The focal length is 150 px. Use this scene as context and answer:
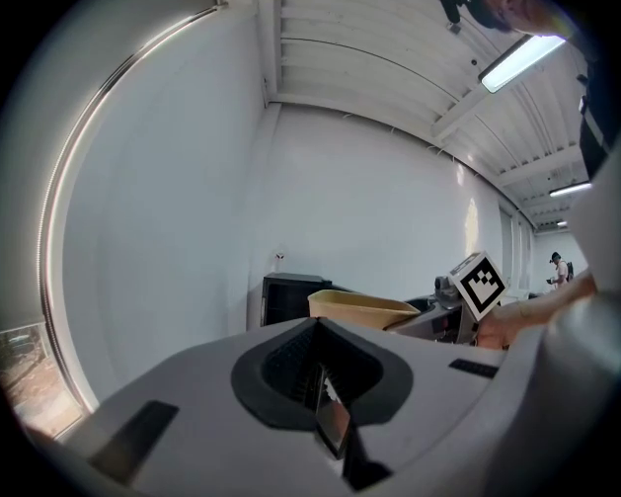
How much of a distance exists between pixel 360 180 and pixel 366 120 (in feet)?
2.838

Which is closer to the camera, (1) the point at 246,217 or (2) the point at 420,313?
(2) the point at 420,313

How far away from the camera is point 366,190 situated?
4.196ft

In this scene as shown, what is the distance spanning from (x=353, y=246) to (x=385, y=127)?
150.4 centimetres

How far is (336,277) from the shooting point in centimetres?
120.7

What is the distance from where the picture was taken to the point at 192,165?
50.9cm

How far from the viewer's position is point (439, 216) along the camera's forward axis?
4.466 ft

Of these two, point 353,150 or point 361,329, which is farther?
point 353,150

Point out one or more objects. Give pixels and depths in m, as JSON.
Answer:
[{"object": "container", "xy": [355, 310], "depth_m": 0.178}, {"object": "fridge", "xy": [286, 293], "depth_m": 0.867}]

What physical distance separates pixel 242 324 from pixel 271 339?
4.032 feet

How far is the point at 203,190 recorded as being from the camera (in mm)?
638

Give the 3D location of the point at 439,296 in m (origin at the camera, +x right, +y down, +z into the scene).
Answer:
(0.203, 0.077, 0.185)

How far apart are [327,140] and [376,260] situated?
1.240 m

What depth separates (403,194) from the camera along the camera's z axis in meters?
1.321

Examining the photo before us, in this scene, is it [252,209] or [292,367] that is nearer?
[292,367]

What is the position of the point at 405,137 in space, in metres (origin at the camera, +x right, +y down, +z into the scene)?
(1.153, -1.354, 1.378)

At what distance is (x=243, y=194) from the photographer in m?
1.110

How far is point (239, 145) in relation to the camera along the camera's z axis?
89.5 centimetres
